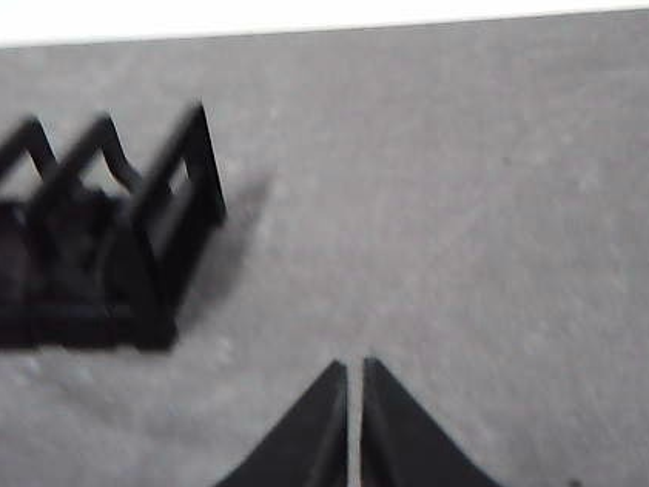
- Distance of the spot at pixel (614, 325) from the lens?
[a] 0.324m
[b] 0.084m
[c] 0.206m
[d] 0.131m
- [a]
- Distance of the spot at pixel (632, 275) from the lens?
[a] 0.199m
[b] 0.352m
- [b]
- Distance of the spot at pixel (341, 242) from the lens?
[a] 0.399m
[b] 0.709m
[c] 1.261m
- [a]
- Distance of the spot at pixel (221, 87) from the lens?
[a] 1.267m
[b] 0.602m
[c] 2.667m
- [b]
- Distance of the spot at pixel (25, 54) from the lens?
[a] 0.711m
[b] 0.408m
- [a]
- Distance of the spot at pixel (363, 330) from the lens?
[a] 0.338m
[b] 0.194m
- [a]
